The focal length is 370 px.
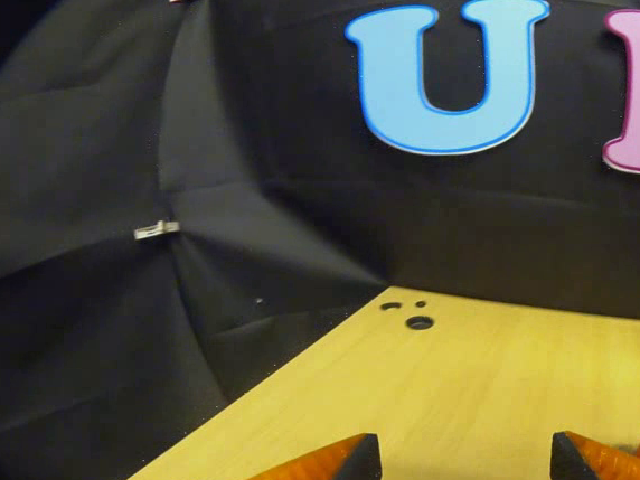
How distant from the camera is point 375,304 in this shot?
2.389 feet

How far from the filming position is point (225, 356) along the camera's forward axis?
32.01 inches

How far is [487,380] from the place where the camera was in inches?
16.39

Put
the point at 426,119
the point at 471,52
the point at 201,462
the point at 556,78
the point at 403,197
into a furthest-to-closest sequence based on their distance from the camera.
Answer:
the point at 403,197
the point at 426,119
the point at 471,52
the point at 556,78
the point at 201,462

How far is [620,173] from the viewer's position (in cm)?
37.9

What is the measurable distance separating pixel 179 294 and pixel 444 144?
0.644 m

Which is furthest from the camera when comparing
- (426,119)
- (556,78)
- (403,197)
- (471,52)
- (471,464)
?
(403,197)

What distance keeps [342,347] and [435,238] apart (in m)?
0.278

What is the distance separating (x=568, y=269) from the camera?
0.493 meters

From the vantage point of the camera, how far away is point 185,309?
0.776 metres

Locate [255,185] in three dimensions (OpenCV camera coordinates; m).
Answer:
(-0.153, -0.141, 0.812)

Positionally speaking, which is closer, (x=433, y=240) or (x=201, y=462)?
(x=201, y=462)

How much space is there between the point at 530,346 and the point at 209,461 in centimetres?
51.8

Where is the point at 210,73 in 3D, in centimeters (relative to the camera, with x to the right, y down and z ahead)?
(-29.7, -43.5, 74.2)

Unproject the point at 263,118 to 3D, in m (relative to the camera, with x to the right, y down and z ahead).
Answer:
(-0.144, -0.300, 0.755)

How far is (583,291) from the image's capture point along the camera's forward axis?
19.20 inches

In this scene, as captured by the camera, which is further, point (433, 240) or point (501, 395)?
point (433, 240)

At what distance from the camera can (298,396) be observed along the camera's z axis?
0.461 metres

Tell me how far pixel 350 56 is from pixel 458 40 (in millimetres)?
198

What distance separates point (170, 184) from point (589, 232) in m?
0.826

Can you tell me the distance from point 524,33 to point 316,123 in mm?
417

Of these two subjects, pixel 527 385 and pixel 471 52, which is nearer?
pixel 527 385

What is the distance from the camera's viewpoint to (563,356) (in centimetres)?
42.4
